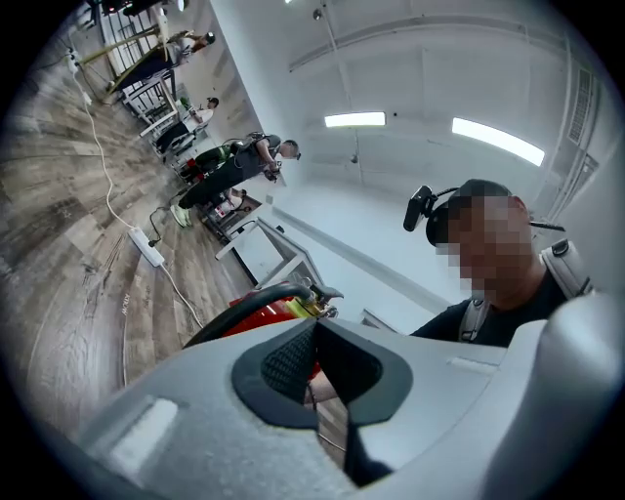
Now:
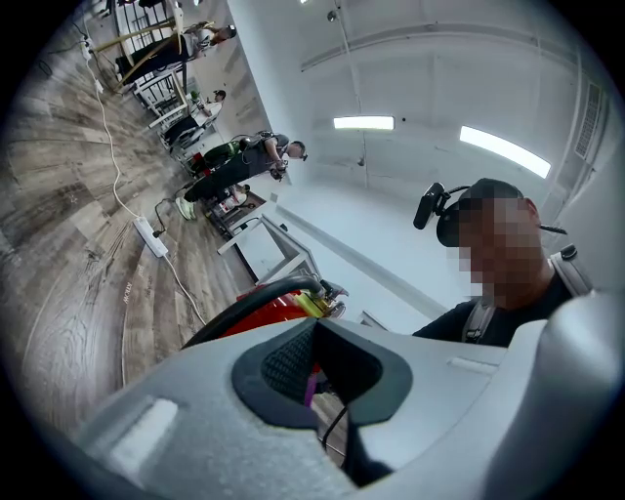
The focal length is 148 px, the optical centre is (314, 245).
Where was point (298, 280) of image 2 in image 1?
[287, 287]
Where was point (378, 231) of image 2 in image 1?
[375, 228]
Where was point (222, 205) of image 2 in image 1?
[217, 210]
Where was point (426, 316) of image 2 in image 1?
[430, 312]
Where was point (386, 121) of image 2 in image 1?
[377, 117]
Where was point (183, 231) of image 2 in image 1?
[179, 239]
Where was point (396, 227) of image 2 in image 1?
[392, 223]
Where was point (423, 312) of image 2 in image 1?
[427, 307]
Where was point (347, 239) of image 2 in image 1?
[344, 237]
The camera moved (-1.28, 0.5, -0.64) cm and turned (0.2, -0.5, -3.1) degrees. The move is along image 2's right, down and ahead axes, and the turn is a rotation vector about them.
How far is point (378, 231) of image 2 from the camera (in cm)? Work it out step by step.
Match in image 1: (375, 228)
Lens distortion: small
With the camera's turn undone = (375, 228) rotated by (-0.2, 0.5, 3.1) degrees = (377, 232)
Disparity in x = 377 - 378 = -1 px, too small to triangulate
Depth ≈ 225.0 cm
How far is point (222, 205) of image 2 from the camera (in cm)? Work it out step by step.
Match in image 1: (217, 210)
Lens distortion: too large to triangulate
Depth ≈ 263.8 cm
